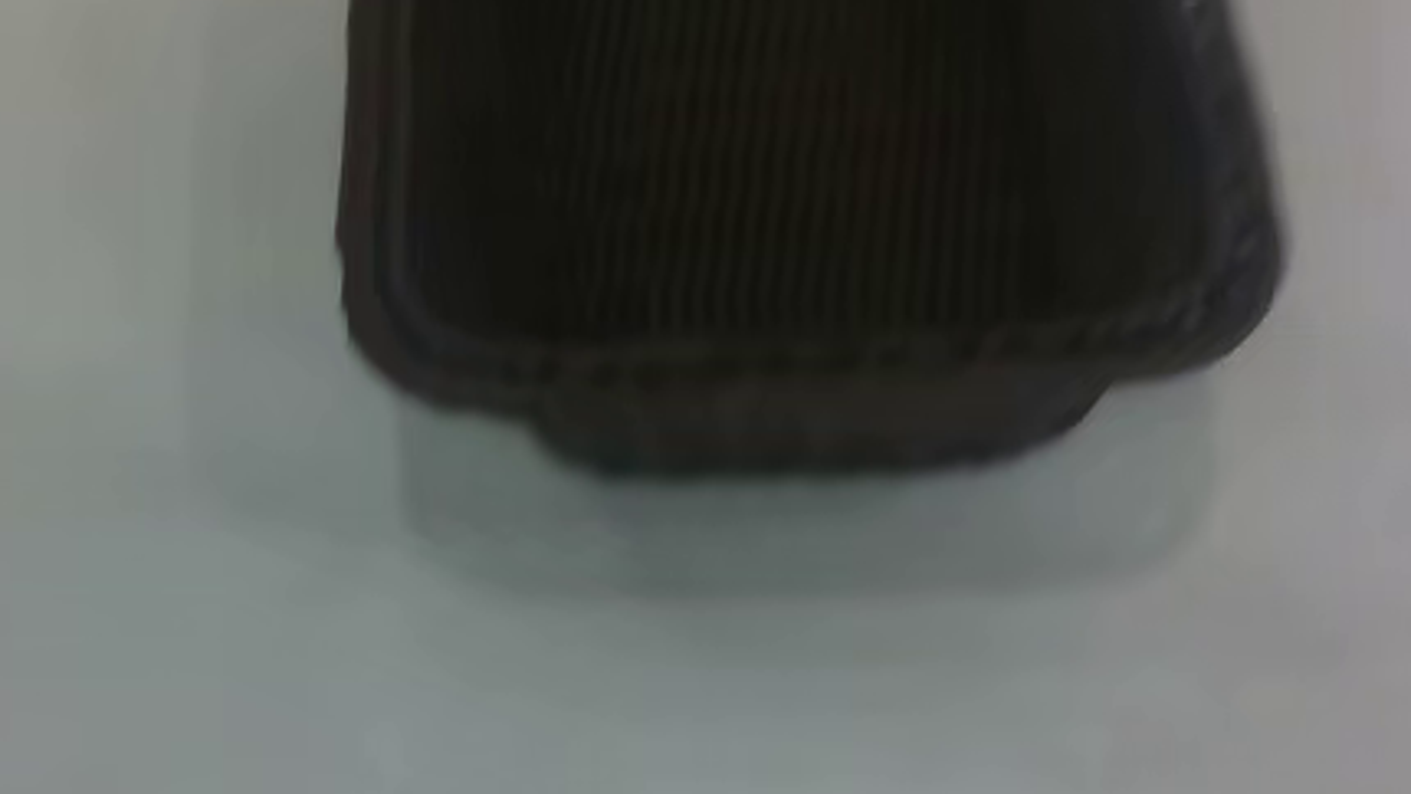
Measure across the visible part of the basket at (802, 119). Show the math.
True span ≈ 18.8 cm
Edge pixels: (352, 82), (1245, 82)
Apparent span = 1245 − 352 = 893 px
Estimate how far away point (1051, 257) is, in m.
0.515
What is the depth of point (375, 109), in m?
0.440
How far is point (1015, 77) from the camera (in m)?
0.543
